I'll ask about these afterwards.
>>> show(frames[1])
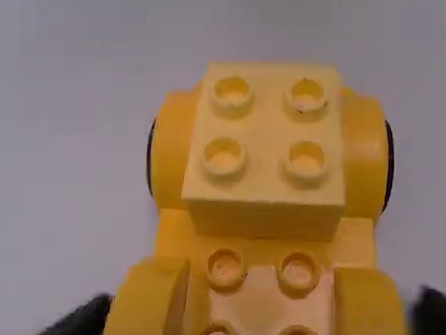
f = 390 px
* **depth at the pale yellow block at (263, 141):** 3.2 inches
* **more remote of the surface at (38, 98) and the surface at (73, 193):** the surface at (38, 98)
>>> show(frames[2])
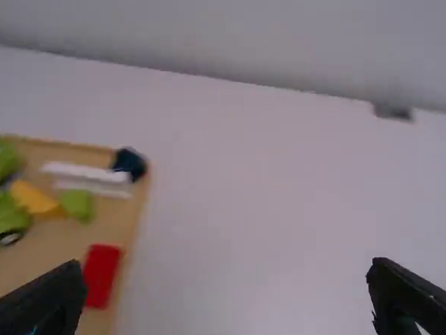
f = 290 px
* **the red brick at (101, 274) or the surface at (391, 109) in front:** the red brick at (101, 274)
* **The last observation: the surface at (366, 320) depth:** 12.8 inches
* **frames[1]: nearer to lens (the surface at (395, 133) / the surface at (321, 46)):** the surface at (395, 133)
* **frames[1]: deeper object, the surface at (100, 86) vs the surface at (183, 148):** the surface at (100, 86)
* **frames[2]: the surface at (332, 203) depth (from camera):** 15.4 inches
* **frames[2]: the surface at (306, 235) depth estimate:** 14.5 inches
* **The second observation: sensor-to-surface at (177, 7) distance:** 16.5 inches
